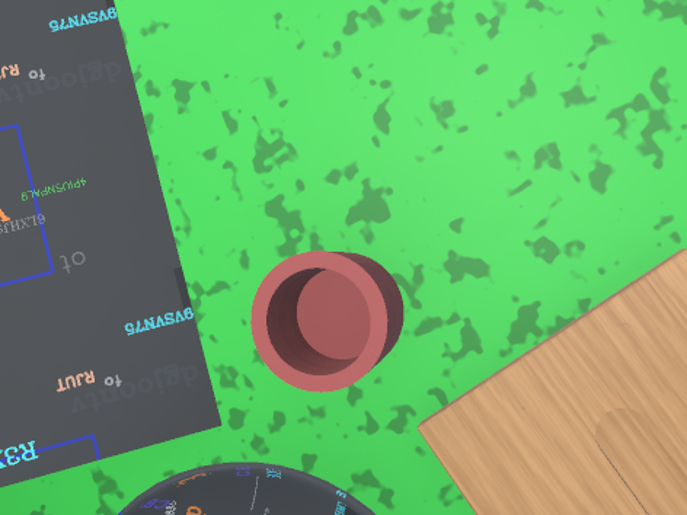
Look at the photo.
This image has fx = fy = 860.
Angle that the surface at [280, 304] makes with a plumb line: 1 deg
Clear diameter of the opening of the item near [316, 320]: 2.6 cm
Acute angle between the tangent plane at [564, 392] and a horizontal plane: 0 deg
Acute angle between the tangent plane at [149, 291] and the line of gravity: 70 deg
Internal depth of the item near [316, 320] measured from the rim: 2.6 cm
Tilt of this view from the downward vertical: 13 deg
